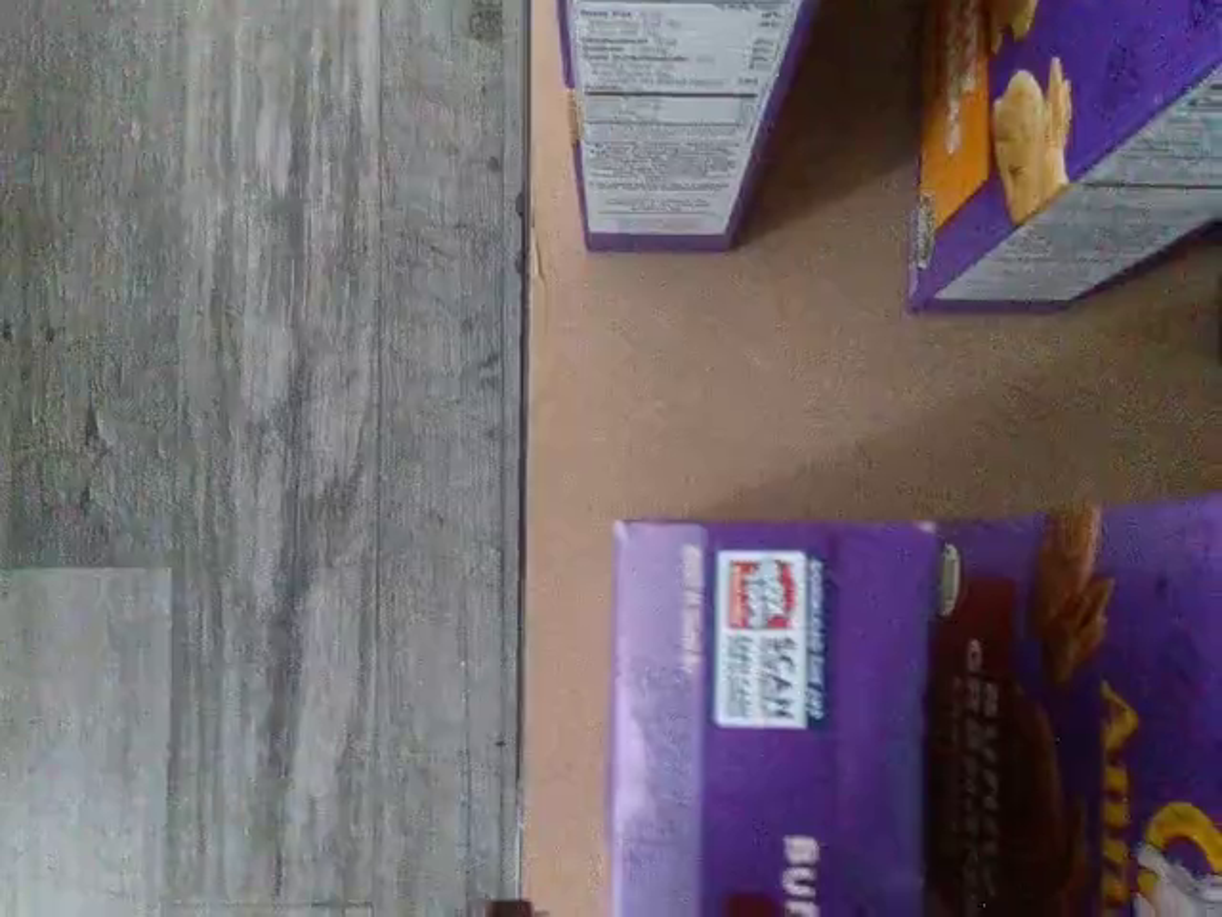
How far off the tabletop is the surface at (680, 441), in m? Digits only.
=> 0.000
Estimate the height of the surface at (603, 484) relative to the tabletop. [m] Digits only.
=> 0.000
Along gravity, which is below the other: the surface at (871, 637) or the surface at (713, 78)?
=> surface at (713, 78)
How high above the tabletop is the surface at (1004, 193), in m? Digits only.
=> 0.093
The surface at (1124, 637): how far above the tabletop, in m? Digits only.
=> 0.147
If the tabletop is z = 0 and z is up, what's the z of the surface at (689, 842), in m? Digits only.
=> 0.204
